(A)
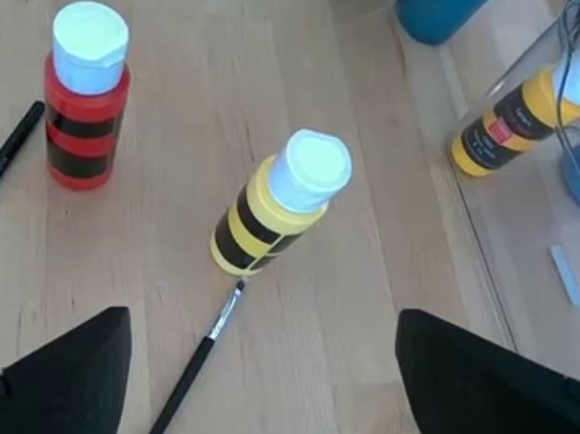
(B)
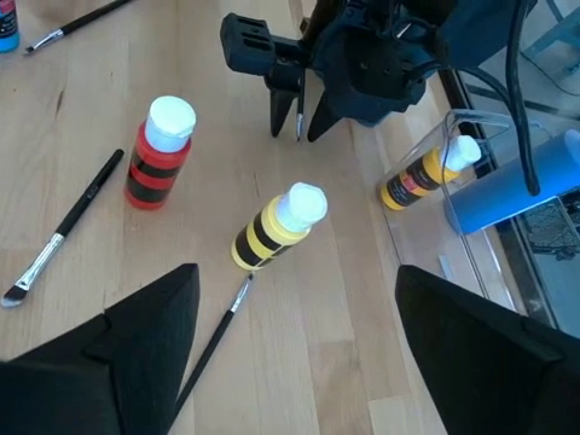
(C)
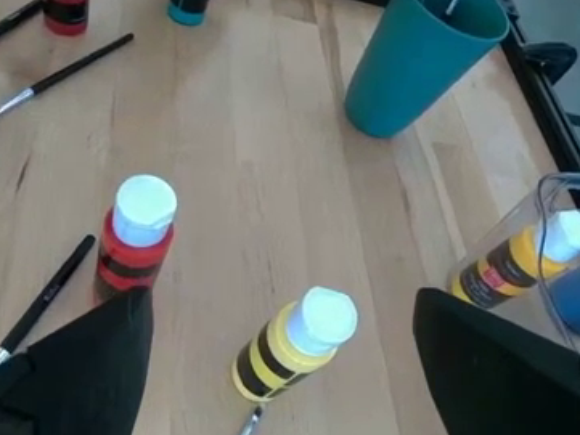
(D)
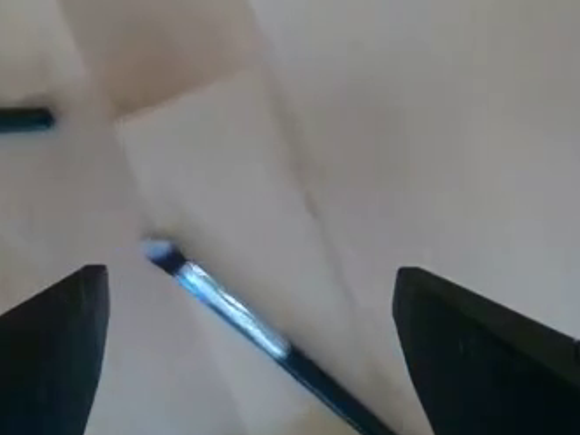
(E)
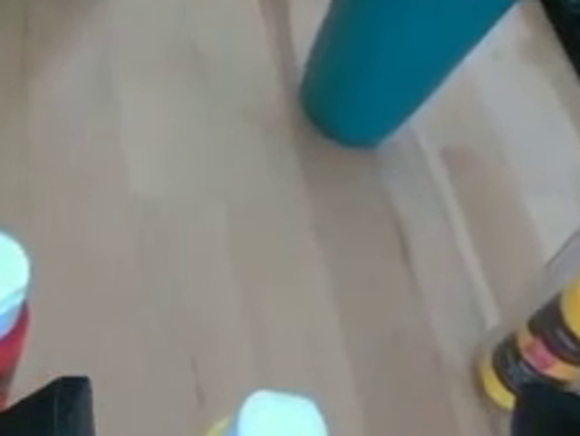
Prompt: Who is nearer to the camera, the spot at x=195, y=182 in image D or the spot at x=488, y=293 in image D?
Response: the spot at x=195, y=182 in image D

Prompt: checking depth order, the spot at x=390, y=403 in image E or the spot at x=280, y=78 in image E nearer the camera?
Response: the spot at x=390, y=403 in image E

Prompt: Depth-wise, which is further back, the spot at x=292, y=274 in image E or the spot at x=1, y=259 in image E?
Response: the spot at x=292, y=274 in image E

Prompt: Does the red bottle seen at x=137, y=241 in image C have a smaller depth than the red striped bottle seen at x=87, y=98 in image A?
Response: no

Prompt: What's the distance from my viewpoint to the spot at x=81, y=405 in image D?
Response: 8.8cm

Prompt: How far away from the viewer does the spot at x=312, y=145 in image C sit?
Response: 42.9cm

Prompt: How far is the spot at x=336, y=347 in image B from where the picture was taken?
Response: 32.5cm

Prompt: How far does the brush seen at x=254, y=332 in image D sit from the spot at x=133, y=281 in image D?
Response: 4.0cm

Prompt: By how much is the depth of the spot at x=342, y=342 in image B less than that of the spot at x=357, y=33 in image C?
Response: 21.0cm

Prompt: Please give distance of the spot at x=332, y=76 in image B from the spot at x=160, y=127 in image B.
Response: 13.3cm

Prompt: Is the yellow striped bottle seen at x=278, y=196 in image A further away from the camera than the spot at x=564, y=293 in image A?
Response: no

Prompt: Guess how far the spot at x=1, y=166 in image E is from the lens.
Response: 37.1cm

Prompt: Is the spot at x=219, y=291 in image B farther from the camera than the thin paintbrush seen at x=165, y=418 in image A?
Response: yes

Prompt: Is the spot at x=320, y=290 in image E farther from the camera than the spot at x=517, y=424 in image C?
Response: yes

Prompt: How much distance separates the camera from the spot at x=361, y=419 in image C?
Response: 31.9cm

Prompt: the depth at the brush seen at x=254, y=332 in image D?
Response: 17.7cm

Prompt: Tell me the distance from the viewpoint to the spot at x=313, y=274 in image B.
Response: 34.4cm

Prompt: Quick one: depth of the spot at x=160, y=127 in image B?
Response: 21.8cm

